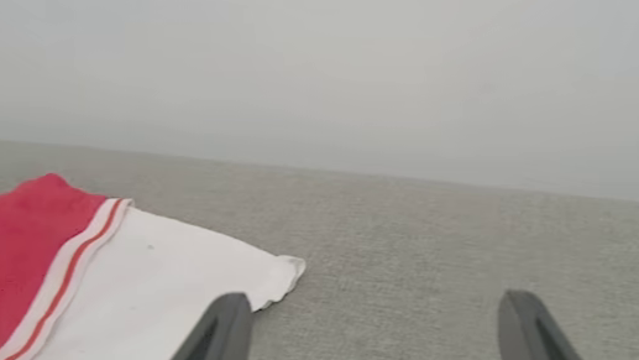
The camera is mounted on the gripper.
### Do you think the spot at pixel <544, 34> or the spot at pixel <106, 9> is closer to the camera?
The spot at pixel <544, 34>.

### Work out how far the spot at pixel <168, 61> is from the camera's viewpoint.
57.4 cm.

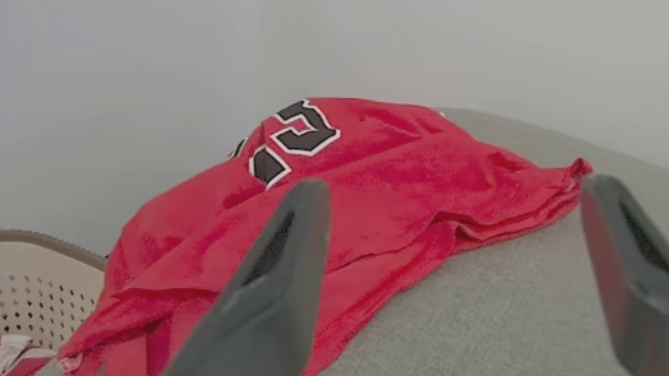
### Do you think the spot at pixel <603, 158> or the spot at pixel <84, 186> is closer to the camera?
The spot at pixel <603, 158>.

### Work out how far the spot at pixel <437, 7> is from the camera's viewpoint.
72.5 cm.

